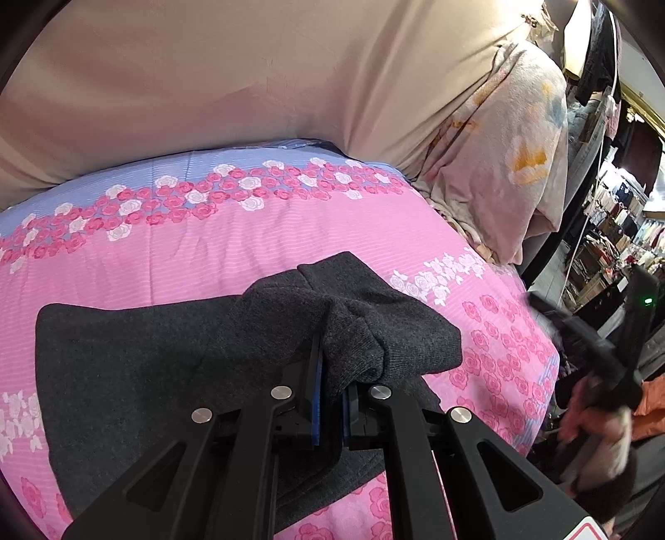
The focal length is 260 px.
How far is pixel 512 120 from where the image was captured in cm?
38.9

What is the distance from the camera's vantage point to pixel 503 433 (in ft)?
0.683

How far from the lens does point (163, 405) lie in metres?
0.129

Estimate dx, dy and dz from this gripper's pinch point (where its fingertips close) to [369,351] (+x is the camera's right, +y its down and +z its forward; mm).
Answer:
(13, -9, -40)

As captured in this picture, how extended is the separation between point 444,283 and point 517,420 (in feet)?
0.750

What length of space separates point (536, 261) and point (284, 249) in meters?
0.793

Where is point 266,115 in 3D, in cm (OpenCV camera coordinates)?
(-12.5, -30.2, 39.5)

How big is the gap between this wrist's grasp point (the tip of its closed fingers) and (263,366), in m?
0.065

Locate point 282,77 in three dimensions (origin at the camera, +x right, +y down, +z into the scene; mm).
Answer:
(-85, -331, 321)

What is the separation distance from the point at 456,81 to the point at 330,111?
33.0cm

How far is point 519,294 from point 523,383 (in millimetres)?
376

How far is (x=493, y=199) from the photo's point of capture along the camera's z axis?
50.9 cm

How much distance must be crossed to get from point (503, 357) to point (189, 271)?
0.410m

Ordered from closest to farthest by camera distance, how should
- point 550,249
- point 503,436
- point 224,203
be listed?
point 503,436
point 224,203
point 550,249

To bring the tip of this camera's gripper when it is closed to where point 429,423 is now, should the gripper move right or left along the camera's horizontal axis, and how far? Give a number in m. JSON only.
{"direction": "right", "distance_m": 0.030}

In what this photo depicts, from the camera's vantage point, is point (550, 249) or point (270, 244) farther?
point (550, 249)

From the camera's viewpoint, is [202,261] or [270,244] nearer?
[202,261]

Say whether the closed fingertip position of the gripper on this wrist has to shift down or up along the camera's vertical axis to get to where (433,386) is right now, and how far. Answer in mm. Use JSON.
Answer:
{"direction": "down", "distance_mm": 76}

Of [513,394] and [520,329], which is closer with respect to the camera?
[513,394]

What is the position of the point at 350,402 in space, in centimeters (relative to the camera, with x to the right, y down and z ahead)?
(0.5, 3.9, 7.6)

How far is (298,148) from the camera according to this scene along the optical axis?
50.8cm

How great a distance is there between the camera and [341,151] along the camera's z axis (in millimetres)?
563

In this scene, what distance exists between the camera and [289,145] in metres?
0.510

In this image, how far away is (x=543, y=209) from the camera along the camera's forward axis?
48.0cm

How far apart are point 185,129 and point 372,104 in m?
0.359

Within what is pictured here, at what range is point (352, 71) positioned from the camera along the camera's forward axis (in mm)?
364

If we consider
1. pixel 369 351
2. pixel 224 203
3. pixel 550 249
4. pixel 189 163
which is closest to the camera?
pixel 369 351
